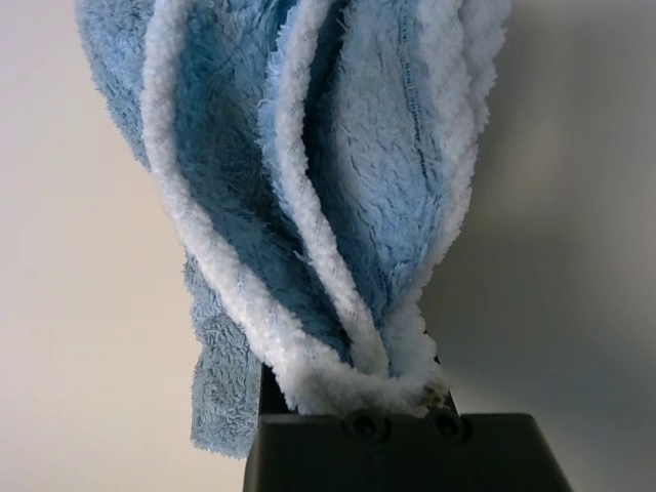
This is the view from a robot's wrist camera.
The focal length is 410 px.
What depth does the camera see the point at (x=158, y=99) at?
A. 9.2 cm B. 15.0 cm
A. 9.2 cm
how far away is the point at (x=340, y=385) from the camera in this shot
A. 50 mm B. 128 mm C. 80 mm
C. 80 mm
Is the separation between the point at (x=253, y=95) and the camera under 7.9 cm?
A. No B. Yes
A. No
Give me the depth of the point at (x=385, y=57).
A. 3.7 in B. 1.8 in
A. 3.7 in
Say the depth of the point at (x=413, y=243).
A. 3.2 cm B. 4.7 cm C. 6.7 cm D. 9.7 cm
D. 9.7 cm
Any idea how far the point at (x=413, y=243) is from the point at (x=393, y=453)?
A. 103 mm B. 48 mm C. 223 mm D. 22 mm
B. 48 mm
